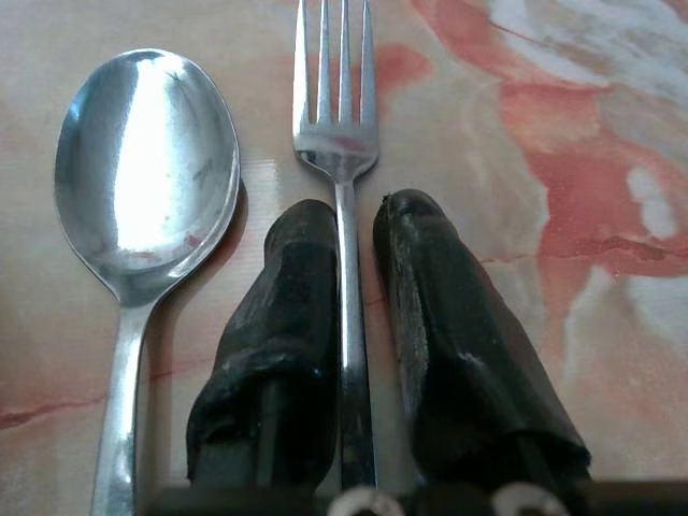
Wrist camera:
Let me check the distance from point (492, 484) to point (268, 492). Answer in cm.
5.9 cm or so.
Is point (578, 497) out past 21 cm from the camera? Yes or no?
no
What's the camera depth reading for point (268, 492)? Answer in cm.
9.3 cm from the camera.
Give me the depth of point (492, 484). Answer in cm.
Looks like 11.2 cm.
